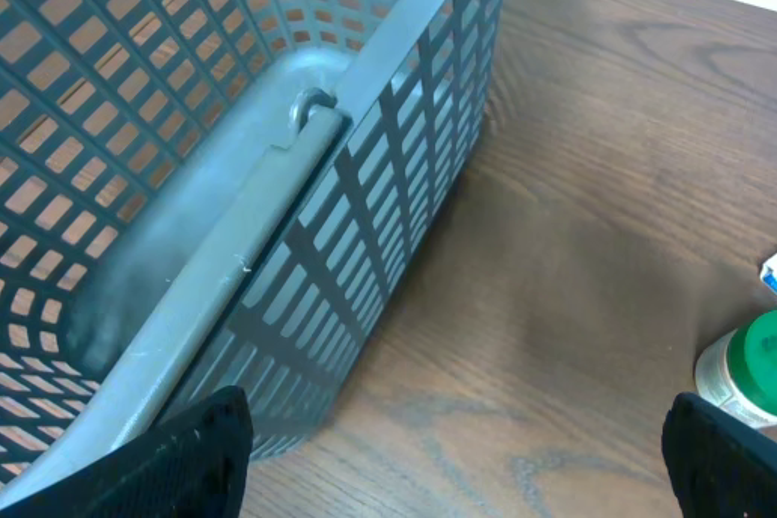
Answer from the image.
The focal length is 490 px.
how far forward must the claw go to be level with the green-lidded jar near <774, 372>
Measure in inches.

6.4 in

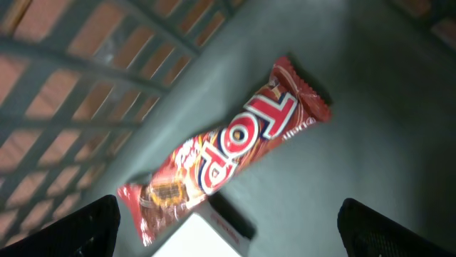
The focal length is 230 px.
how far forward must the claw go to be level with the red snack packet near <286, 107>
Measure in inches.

2.7 in

